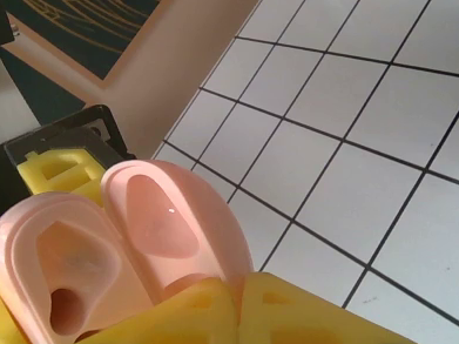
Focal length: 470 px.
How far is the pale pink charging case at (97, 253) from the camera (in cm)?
9.4
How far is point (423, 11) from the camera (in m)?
0.514
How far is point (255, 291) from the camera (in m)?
0.082
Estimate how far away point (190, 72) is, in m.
0.786
